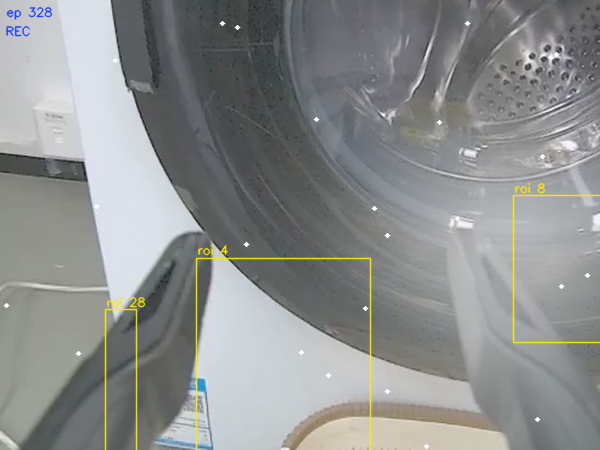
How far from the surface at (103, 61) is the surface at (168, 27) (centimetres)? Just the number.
7.2
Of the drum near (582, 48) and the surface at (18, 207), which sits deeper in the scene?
surface at (18, 207)
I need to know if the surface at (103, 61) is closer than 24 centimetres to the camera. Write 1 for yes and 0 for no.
0
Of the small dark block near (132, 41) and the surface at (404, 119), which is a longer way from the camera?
surface at (404, 119)
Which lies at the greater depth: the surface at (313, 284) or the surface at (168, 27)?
surface at (313, 284)
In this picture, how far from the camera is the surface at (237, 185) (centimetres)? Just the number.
40.0
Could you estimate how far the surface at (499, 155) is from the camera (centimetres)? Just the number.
42.9
